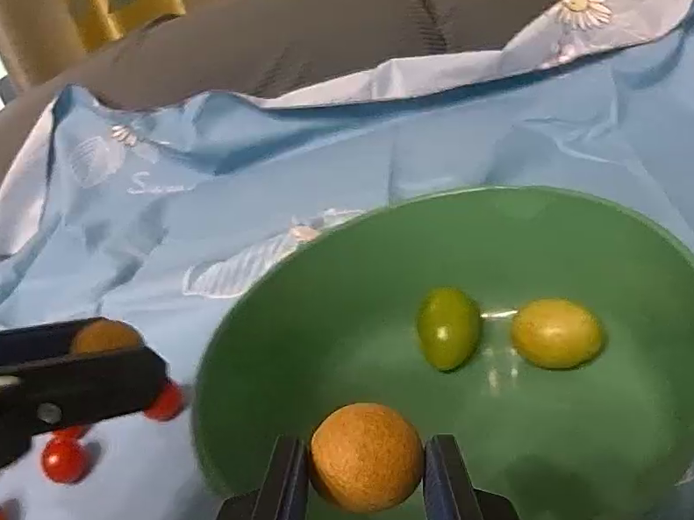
please estimate depth for the green bowl
Report lengths in inches. Tell me briefly.
The green bowl appears at a camera distance of 7.5 inches.

open gripper how much for the green fruit at 448,327? Report lengths in inches. Tell me briefly.
The width across the green fruit at 448,327 works out to 1.3 inches.

Guess how far the yellow fruit at 555,334 is from the lens. Report lengths in inches. Tell me briefly.
The yellow fruit at 555,334 lies at roughly 9.7 inches from the camera.

Give the depth of the green fruit at 448,327 relative to the camera. Report lengths in inches. Tell me briefly.
In camera coordinates, the green fruit at 448,327 has a depth of 10.8 inches.

